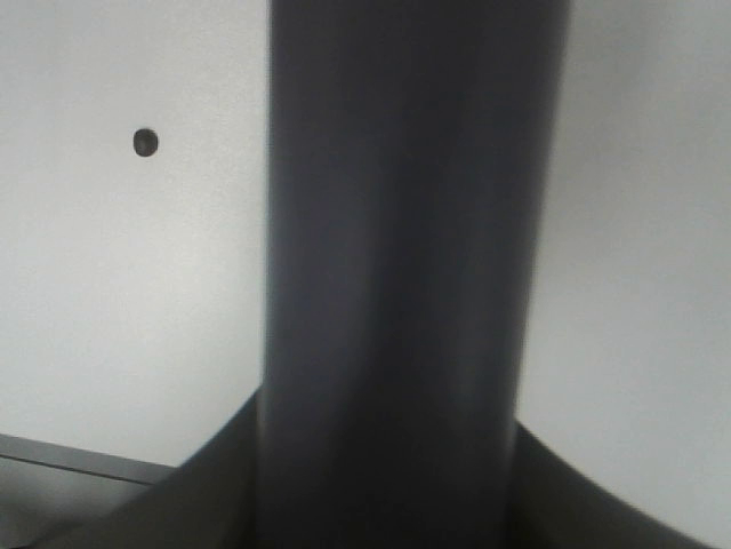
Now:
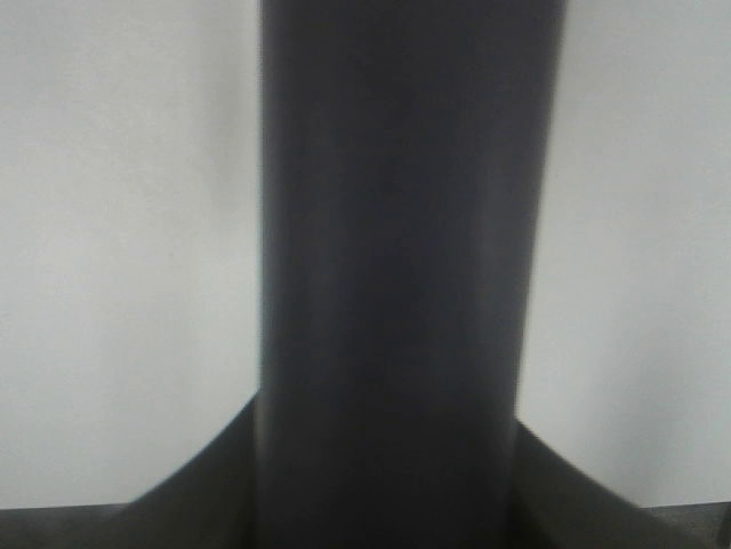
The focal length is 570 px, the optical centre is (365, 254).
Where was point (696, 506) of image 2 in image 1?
out of view
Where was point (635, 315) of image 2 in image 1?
out of view
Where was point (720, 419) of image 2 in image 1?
out of view
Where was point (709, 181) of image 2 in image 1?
out of view
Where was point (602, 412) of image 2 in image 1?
out of view
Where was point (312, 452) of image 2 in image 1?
moved
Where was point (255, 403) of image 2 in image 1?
on the gripper
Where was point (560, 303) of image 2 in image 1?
out of view
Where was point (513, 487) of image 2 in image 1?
on the gripper
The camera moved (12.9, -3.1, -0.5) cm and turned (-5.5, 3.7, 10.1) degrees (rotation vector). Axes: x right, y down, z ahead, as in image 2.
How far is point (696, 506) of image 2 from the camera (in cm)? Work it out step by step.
Match in image 1: out of view, so can't triangulate
Depth ≈ 31.3 cm
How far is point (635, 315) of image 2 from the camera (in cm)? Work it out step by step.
Match in image 1: out of view, so can't triangulate
Depth ≈ 25.4 cm
